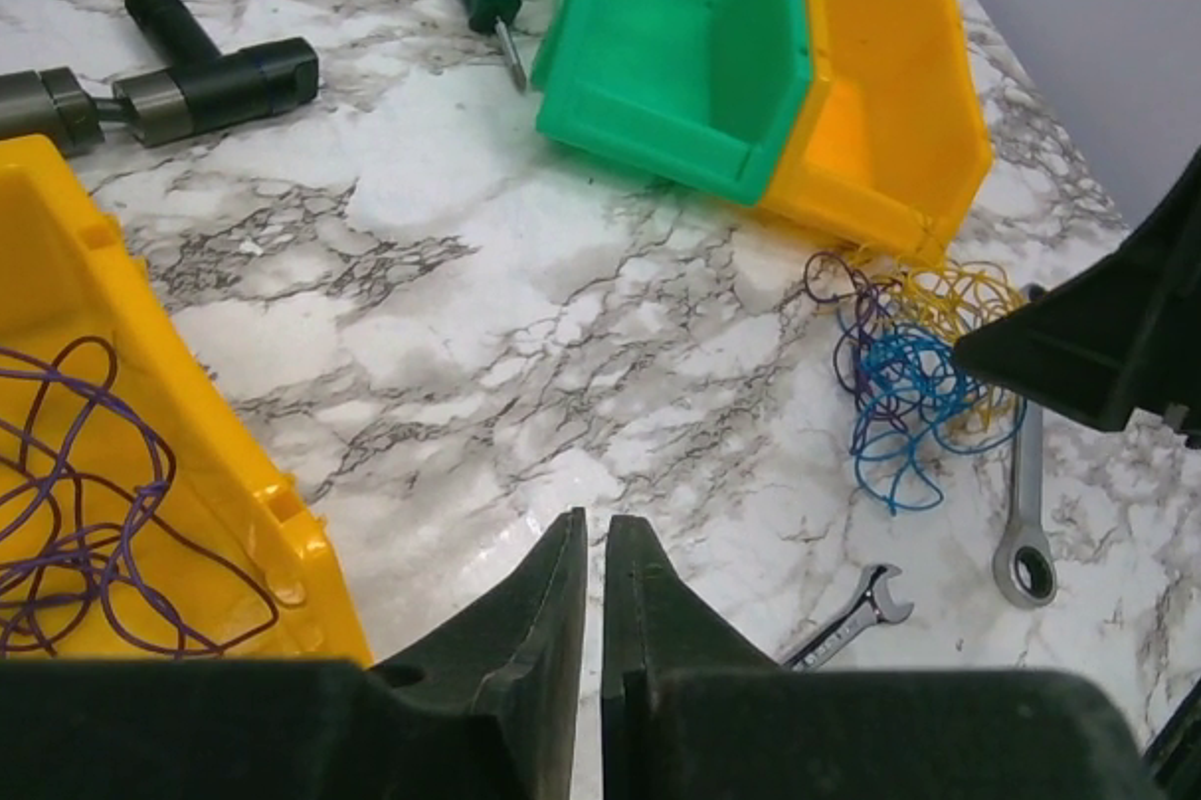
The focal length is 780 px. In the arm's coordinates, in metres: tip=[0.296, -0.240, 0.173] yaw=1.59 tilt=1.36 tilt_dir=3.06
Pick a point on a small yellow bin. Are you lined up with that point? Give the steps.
Small yellow bin: at (40, 240)
Going straight down, the gripper lands at: (435, 668)
Gap right in the image: about -0.137 m
Gap up in the image: about 0.101 m
Image right, in the arm's axes = (cos(yaw), sin(yaw)) = (cos(1.59), sin(1.59)) = (-0.019, 1.000)
Image up, in the arm's axes = (-sin(yaw), cos(yaw)) = (-1.000, -0.019)
Move = gap right * image right + gap up * image up = -0.137 * (-0.019, 1.000) + 0.101 * (-1.000, -0.019) = (-0.098, -0.139) m
Target = tip + move = (0.296, -0.240) + (-0.098, -0.139) = (0.198, -0.379) m
Distance to move = sqrt((-0.098)^2 + (-0.139)^2) = 0.170 m
Lined up (within 0.02 m)? 0.170 >= 0.02, so no
